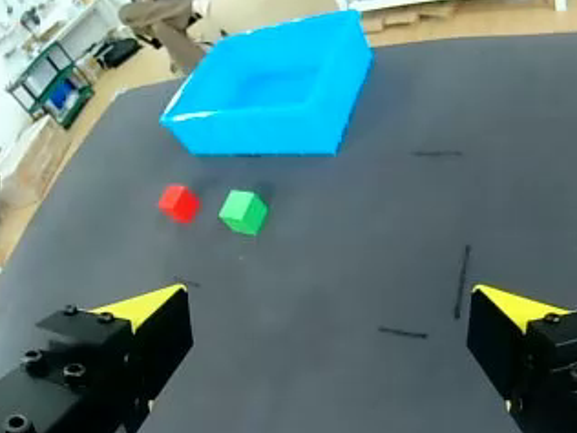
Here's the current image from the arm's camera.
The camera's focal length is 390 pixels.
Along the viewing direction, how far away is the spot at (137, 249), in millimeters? 456
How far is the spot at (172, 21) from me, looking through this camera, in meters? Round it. 1.99
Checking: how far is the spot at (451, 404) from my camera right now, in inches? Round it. 8
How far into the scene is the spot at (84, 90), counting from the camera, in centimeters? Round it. 356
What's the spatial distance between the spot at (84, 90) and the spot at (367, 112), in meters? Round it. 4.07
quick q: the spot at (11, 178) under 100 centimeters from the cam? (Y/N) N
